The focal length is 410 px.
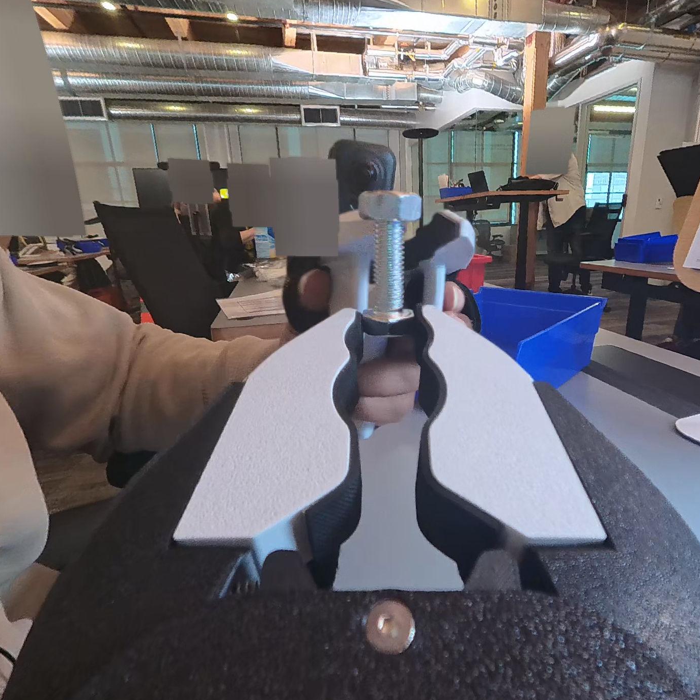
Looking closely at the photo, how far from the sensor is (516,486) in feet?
0.23

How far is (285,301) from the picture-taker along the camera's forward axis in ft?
0.74

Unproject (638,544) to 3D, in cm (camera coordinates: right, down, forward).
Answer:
(4.4, 3.0, 5.9)

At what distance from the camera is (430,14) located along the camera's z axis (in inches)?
129.42

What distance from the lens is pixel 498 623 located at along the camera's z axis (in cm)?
4.9

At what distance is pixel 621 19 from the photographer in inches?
144.71

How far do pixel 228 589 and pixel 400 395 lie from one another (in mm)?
176

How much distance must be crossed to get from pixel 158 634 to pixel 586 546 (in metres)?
0.06

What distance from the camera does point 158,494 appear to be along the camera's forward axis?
0.07 meters

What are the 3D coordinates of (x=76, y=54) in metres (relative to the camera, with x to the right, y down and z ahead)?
(-2.878, -3.175, 4.647)

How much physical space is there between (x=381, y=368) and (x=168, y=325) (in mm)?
1027

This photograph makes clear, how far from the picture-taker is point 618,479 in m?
0.07

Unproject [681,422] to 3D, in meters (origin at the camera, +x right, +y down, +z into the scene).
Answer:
(0.358, 0.078, 0.406)

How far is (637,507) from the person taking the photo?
63 mm

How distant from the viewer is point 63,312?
36.2 cm
